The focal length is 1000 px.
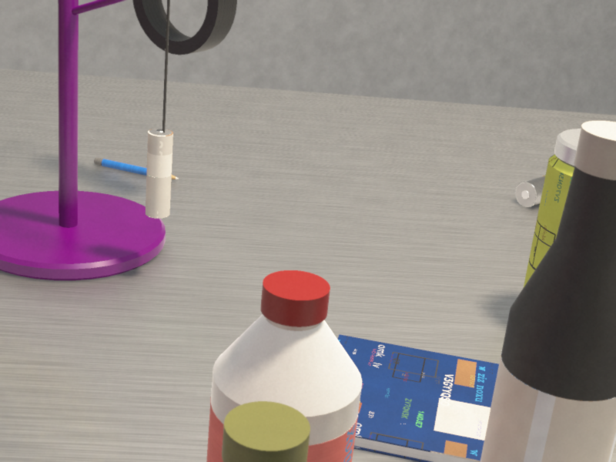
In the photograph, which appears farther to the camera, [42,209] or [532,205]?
[532,205]

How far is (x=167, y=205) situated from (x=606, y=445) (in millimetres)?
394

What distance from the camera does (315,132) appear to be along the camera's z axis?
3.811 ft

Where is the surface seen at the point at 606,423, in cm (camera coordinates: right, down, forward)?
(13.5, 8.8, 45.4)

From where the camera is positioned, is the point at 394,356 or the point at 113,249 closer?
the point at 394,356

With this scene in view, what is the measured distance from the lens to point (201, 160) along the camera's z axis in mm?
1036

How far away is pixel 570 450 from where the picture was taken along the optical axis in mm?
454

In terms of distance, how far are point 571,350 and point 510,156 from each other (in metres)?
0.734

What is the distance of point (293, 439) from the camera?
1.115ft

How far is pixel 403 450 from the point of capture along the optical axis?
23.11 inches

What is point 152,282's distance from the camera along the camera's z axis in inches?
30.25

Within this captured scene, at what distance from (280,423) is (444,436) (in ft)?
0.887

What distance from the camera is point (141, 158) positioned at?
3.364ft

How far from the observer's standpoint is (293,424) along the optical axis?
13.70 inches

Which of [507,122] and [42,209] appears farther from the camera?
[507,122]

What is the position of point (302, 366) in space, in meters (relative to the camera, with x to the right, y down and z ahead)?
(-0.002, 0.059, 0.434)

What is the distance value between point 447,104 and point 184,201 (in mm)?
526
